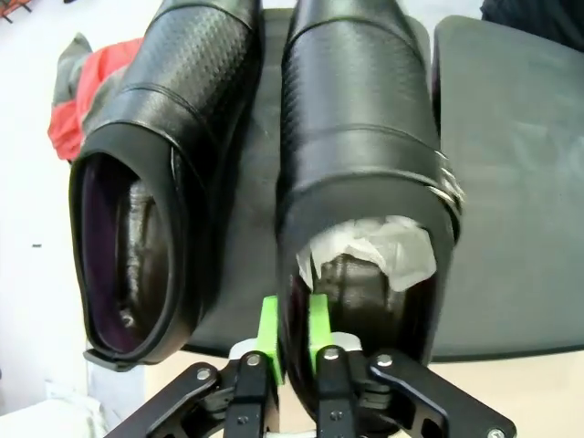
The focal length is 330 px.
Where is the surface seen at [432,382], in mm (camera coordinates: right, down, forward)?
(40, 46, 83)

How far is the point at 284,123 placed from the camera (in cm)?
15.2

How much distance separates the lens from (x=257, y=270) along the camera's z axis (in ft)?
0.733

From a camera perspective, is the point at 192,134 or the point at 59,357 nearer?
the point at 192,134

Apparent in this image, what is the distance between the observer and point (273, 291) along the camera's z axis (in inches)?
8.75

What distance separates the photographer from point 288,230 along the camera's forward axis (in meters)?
0.117

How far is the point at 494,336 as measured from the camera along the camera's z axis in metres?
0.207

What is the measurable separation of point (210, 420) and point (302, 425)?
0.219 m

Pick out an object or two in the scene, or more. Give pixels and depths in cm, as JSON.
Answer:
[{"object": "neighbour shoe", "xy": [154, 183], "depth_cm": 12.8}, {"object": "gripped shoe", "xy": [366, 164], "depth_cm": 11.4}]

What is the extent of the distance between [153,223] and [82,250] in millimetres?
51

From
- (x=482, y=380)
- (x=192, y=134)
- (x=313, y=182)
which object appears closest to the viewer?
(x=313, y=182)

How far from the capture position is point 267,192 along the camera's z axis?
0.717ft

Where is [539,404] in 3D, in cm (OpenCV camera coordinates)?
(26.2, 19.3, 24.6)

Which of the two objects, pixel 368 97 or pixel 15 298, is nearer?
pixel 368 97

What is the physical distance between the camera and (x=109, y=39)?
1.505 m

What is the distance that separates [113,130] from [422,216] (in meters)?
0.131

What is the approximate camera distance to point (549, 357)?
0.253 metres

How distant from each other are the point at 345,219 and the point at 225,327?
0.159 m
